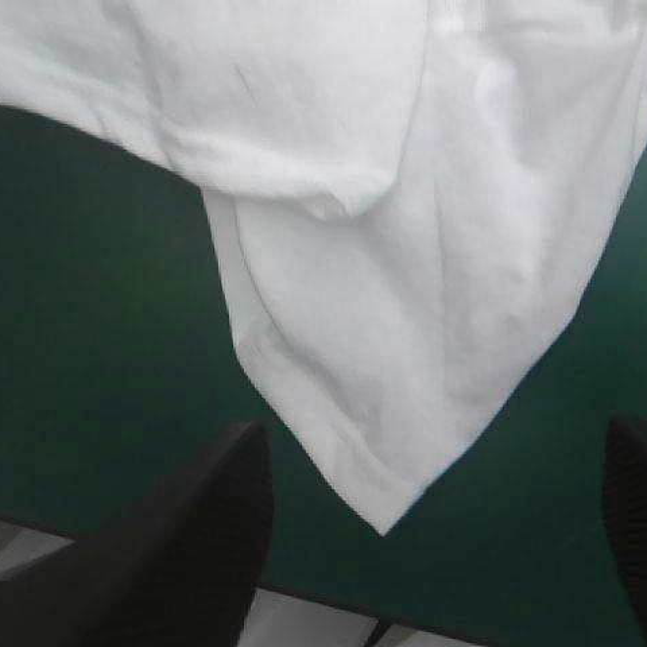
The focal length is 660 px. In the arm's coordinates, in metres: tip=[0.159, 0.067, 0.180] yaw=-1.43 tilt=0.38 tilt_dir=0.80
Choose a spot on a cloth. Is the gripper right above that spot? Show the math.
Cloth: at (413, 167)
Spot straight below the gripper: (498, 368)
Error right in the image ≈ -0.030 m
Error up in the image ≈ 0.067 m
Image right, in the arm's axes = (cos(yaw), sin(yaw)) = (cos(-1.43), sin(-1.43)) = (0.140, -0.990)
Image up, in the arm's axes = (-sin(yaw), cos(yaw)) = (0.990, 0.140)
Move = error right × image right + error up × image up = -0.030 × (0.140, -0.990) + 0.067 × (0.990, 0.140) = (0.062, 0.039) m
Target = tip + move = (0.159, 0.067) + (0.062, 0.039) = (0.221, 0.106) m
Distance to move = √(0.062² + 0.039²) = 0.073 m
Lined up (within 0.02 m)? 0.073 ≥ 0.02, so no
